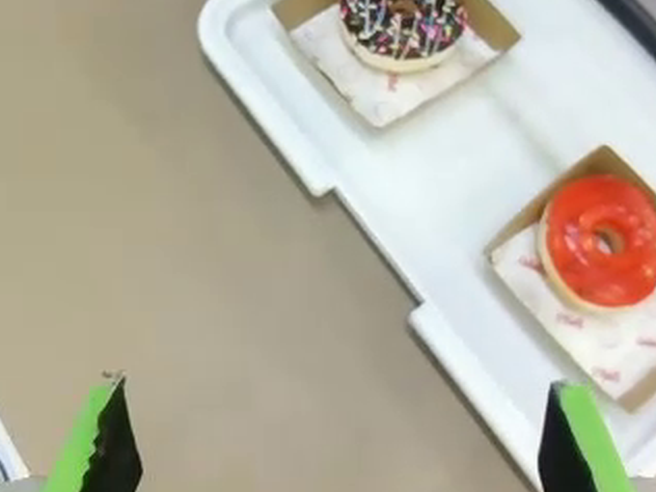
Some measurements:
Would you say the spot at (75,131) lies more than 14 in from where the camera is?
Yes.
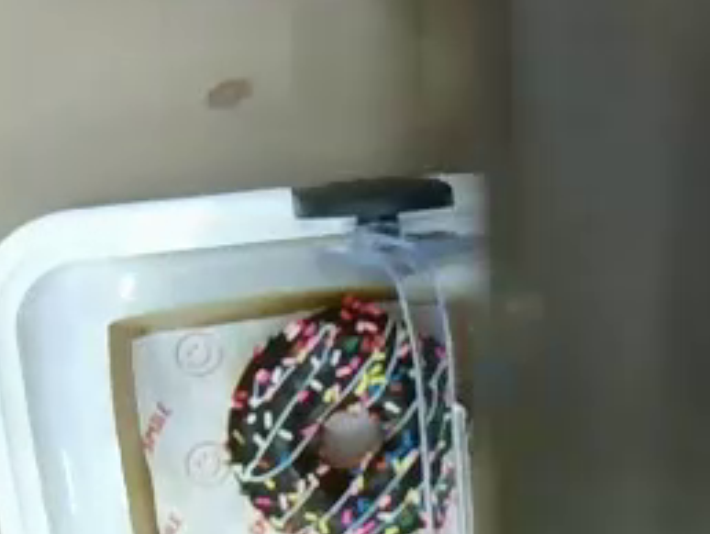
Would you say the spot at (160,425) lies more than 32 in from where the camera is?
No.
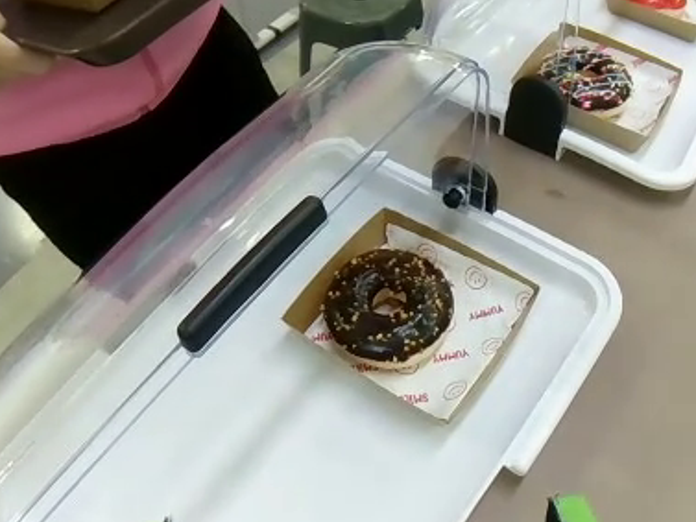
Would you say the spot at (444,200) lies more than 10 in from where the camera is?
Yes.
